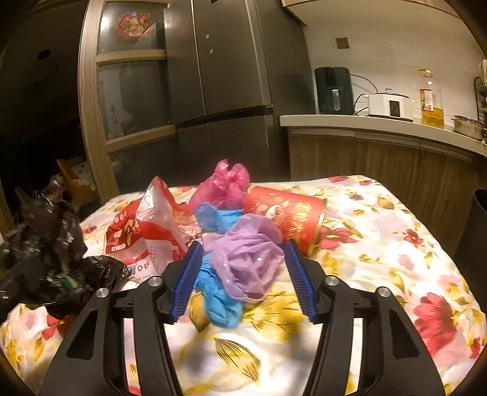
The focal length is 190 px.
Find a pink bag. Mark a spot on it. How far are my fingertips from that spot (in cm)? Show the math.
Where the fingertips would meet: pixel (244, 251), depth ≈ 12.9 cm
Pink bag: pixel (224, 190), depth ≈ 28.9 cm
Ahead = object depth - fingertip depth = 28.9 - 12.9 = 16.0 cm
Right of the fingertips ≈ -3.0 cm
Down from the fingertips ≈ -5.0 cm
Straight-line distance = √(ahead² + right² + down²) = √(16.0² + (-3.0)² + (-5.0)²) = 17.0 cm
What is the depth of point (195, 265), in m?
0.104
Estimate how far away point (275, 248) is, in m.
0.171
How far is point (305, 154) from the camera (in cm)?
83.1
